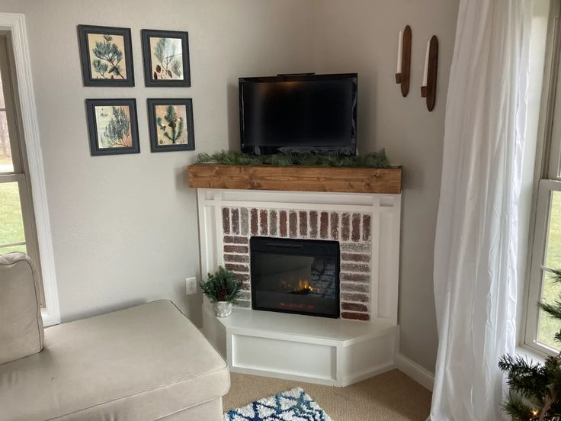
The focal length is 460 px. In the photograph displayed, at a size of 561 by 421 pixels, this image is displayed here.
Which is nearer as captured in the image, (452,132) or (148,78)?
(452,132)

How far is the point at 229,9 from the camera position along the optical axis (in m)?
2.96

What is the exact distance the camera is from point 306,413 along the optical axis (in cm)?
246

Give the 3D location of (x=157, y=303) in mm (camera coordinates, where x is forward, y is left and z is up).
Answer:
(2871, 762, -578)

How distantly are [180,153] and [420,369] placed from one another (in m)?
1.97

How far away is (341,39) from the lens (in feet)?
9.81

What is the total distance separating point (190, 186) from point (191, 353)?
110 centimetres

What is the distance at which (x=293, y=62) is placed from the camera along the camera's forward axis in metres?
3.20

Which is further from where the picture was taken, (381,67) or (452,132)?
(381,67)

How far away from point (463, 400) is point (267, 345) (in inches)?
44.8

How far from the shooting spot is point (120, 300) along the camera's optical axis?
2.95 metres

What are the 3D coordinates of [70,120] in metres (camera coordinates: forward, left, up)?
(2.63, 1.19, 0.51)

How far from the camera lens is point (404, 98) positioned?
259cm

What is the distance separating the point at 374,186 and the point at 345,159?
242mm

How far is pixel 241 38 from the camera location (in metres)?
3.03

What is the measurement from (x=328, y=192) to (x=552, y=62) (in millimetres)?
1262

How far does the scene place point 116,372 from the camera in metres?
2.11

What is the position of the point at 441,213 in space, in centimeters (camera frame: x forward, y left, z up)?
(222, -77, -1)

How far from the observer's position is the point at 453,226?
2.14 m

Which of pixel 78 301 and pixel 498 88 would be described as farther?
pixel 78 301

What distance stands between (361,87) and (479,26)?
0.99 m
